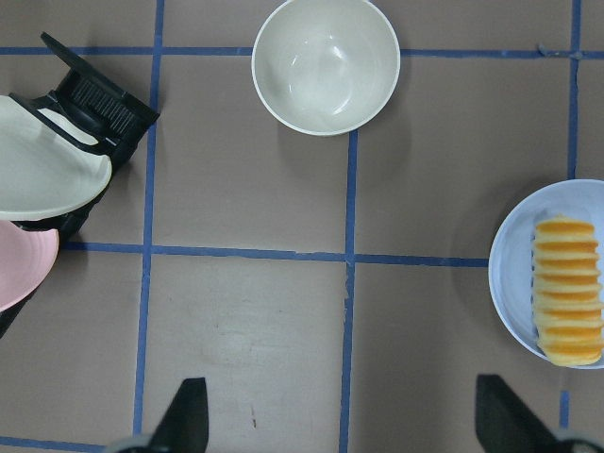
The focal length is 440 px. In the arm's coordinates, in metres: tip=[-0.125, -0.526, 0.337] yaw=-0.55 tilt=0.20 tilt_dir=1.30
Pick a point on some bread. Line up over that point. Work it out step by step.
Bread: pixel (567, 306)
Going straight down, the gripper lands at: (336, 301)
Error right in the image ≈ 0.231 m
Error up in the image ≈ -0.004 m
Image right, in the arm's axes = (cos(yaw), sin(yaw)) = (cos(-0.55), sin(-0.55)) = (0.853, -0.523)
Image up, in the arm's axes = (-sin(yaw), cos(yaw)) = (0.523, 0.853)
Move = error right × image right + error up × image up = 0.231 × (0.853, -0.523) + (-0.004) × (0.523, 0.853) = (0.195, -0.124) m
New position = tip + move = (-0.125, -0.526) + (0.195, -0.124) = (0.070, -0.650) m
Length of the move = √(0.195² + (-0.124)²) = 0.231 m
Lined up already (within 0.02 m)? 0.231 ≥ 0.02, so no
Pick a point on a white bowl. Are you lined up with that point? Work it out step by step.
White bowl: pixel (326, 56)
Going straight down, the gripper lands at: (336, 301)
Error right in the image ≈ -0.003 m
Error up in the image ≈ 0.282 m
Image right, in the arm's axes = (cos(yaw), sin(yaw)) = (cos(-0.55), sin(-0.55)) = (0.853, -0.523)
Image up, in the arm's axes = (-sin(yaw), cos(yaw)) = (0.523, 0.853)
Move = error right × image right + error up × image up = -0.003 × (0.853, -0.523) + 0.282 × (0.523, 0.853) = (0.145, 0.242) m
New position = tip + move = (-0.125, -0.526) + (0.145, 0.242) = (0.020, -0.284) m
Length of the move = √(0.145² + 0.242²) = 0.282 m
Lined up (within 0.02 m)? 0.282 ≥ 0.02, so no
